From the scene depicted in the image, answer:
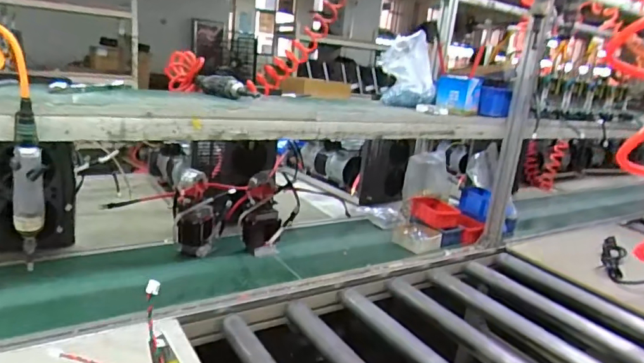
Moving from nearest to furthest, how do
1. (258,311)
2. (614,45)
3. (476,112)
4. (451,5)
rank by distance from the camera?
1. (258,311)
2. (476,112)
3. (451,5)
4. (614,45)

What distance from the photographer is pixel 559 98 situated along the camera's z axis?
1574mm

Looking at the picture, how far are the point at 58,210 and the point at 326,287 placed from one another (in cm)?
66.3

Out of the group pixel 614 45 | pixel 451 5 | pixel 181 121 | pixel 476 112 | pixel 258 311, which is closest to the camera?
pixel 181 121

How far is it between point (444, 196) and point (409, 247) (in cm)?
34.8

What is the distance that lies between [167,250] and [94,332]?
14.47 inches

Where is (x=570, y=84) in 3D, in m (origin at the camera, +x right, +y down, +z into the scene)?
(0.883, -0.345, 1.625)

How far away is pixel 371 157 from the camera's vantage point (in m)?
1.693

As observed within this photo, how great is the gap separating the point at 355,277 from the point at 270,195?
0.999 ft

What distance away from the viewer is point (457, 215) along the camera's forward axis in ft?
4.897

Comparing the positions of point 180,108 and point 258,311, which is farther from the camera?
point 258,311

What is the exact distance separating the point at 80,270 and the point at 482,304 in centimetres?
101.9

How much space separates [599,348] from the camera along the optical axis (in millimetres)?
1140

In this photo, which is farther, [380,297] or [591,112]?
[591,112]

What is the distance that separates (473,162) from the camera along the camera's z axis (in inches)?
70.66

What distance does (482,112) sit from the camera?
136.0 centimetres

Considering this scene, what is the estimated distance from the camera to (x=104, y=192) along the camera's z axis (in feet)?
4.923

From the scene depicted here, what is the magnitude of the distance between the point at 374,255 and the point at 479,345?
1.498 ft

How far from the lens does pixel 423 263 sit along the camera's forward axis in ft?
4.306

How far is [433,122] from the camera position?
1.206 metres

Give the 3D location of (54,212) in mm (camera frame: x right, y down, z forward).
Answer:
(-634, 73, 1084)

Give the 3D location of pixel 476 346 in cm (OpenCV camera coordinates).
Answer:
(33.9, 36.1, 100.1)

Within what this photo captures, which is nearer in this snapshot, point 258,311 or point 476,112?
point 258,311
